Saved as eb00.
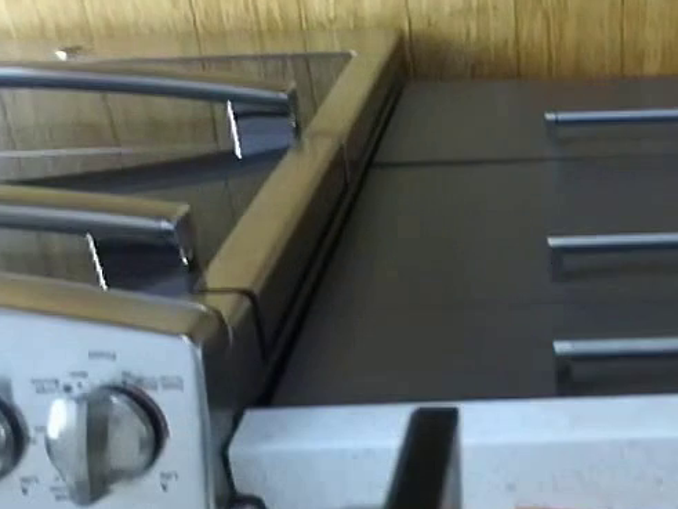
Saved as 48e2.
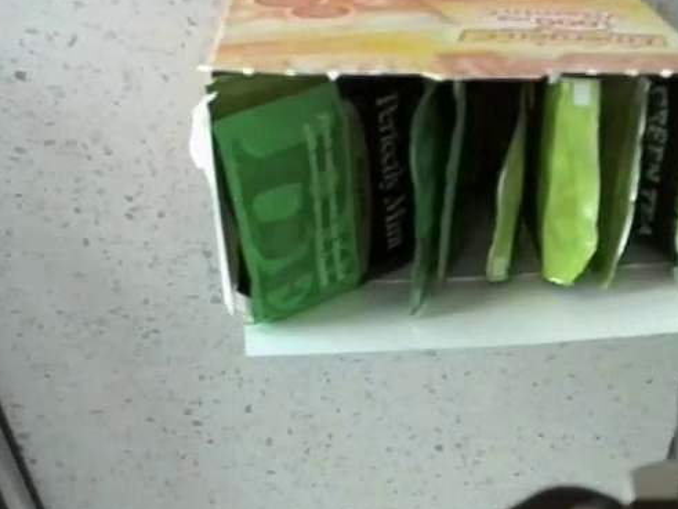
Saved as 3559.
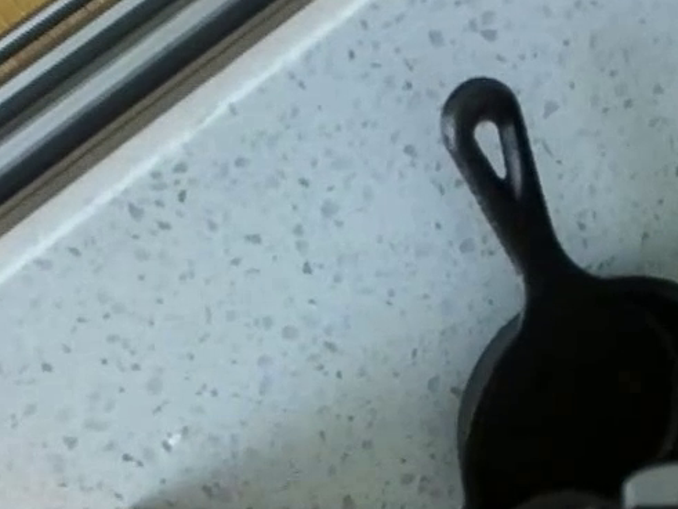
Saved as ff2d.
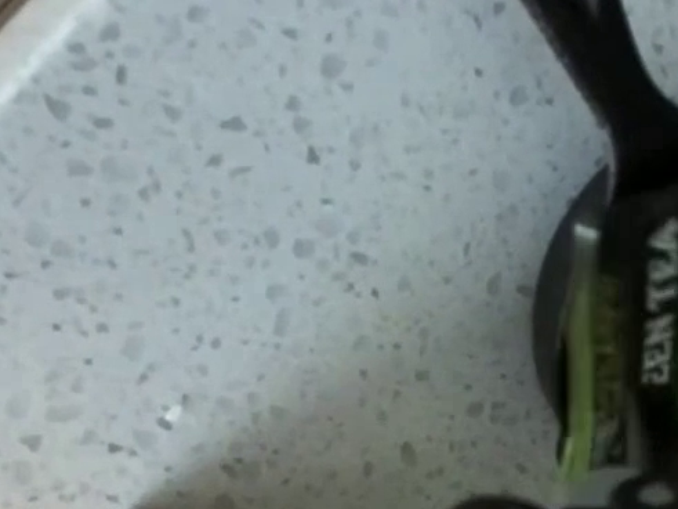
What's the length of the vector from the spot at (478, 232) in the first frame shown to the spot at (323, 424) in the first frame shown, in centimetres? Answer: 31.1 cm
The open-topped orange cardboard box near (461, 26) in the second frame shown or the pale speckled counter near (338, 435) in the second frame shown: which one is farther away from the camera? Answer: the pale speckled counter
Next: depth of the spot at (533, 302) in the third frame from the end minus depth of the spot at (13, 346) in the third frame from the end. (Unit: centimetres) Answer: -14.0 cm
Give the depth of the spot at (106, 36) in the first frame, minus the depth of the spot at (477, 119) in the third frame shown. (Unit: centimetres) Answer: 115.3 cm
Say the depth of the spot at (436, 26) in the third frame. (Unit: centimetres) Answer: 25.6 cm
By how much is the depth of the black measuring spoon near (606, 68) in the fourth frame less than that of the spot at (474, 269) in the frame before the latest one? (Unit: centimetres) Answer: 9.4 cm
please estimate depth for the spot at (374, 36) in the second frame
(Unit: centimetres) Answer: 29.6 cm
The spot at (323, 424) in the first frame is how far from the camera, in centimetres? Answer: 54.1 cm
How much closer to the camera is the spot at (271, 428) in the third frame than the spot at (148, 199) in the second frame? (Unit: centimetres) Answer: 14.2 cm
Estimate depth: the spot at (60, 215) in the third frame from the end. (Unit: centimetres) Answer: 40.9 cm
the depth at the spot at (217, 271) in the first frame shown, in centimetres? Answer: 63.6 cm
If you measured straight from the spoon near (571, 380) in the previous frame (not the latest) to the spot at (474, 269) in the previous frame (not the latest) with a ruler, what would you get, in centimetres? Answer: 4.0 cm
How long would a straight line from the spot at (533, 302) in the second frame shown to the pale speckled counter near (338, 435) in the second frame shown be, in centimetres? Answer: 18.8 cm
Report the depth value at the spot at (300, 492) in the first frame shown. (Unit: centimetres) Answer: 53.9 cm
